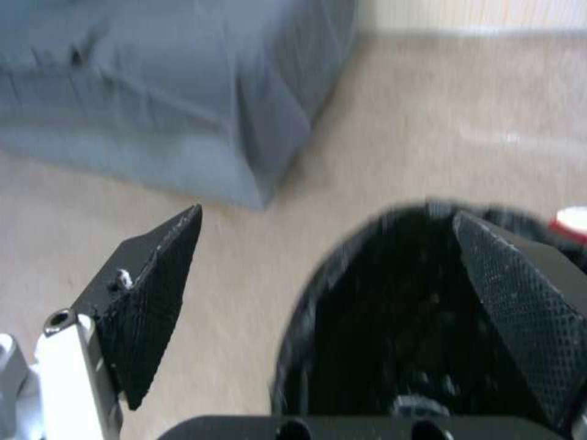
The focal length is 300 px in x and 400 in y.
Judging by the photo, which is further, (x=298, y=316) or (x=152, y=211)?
(x=152, y=211)

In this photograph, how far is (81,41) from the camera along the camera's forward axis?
655 mm

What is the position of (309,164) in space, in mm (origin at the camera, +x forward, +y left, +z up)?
(759, -38, 109)

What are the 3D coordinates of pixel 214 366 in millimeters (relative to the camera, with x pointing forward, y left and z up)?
(517, 138, -188)

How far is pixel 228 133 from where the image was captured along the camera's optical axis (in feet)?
1.937

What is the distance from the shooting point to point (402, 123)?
2.518ft

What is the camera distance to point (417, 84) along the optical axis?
850 mm

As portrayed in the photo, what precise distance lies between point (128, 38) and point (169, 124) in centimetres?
14.9

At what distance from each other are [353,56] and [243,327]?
2.624 feet

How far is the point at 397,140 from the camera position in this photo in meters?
0.735

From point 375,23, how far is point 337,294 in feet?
3.477

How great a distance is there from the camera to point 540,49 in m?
0.823

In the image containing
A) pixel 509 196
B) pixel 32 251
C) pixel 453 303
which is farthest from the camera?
pixel 32 251

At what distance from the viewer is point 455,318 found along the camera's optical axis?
313 mm

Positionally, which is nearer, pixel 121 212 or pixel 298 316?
pixel 298 316

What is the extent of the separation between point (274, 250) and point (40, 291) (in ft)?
1.896

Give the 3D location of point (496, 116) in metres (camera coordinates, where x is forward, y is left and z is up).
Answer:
(0.708, -0.484, 0.189)

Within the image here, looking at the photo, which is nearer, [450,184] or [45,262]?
[450,184]

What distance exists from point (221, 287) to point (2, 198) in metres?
0.926

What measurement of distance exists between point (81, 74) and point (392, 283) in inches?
28.47

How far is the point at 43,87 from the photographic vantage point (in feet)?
2.409

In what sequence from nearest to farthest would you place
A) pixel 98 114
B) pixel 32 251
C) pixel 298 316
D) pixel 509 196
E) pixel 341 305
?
pixel 298 316
pixel 341 305
pixel 509 196
pixel 98 114
pixel 32 251

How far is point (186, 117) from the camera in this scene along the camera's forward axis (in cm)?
61.7
